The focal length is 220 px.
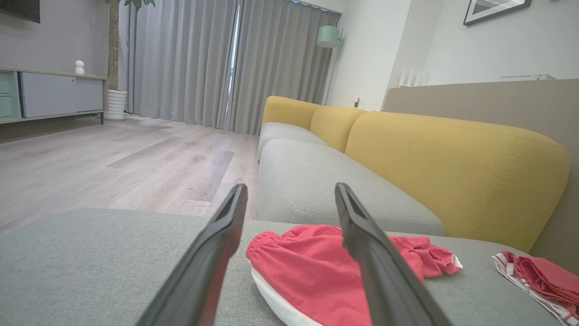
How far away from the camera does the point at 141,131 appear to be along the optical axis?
2.39 meters

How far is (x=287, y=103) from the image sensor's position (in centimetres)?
274.9

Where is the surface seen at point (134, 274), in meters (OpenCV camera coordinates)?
(-0.177, 0.116, 0.246)

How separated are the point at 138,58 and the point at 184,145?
1952mm

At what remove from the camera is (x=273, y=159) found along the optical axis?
3.500 feet

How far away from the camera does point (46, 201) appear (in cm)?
91.1

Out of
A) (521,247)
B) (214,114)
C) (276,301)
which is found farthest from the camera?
(214,114)

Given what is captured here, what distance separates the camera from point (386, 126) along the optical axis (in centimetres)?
122.5

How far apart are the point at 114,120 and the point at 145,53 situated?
3.745 ft

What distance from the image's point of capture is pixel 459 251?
0.45 m

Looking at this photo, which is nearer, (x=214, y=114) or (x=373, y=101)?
(x=373, y=101)

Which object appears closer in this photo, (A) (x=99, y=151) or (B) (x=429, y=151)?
(B) (x=429, y=151)

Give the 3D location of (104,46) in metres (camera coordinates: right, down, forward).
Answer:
(-2.136, -1.460, 2.441)

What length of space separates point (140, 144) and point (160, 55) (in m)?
1.92

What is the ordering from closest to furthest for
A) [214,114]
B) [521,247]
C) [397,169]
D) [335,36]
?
[521,247] < [397,169] < [335,36] < [214,114]

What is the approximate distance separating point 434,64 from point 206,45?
9.646 ft

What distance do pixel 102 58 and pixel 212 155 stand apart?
1.91 m

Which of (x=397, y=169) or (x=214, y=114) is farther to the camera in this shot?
(x=214, y=114)

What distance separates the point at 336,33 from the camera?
289.0 cm

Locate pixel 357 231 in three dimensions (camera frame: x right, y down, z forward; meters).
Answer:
(0.024, 0.021, 0.079)

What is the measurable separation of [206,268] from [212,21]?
3.88 meters

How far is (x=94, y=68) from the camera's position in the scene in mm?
2447

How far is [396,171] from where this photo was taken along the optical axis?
3.497 feet
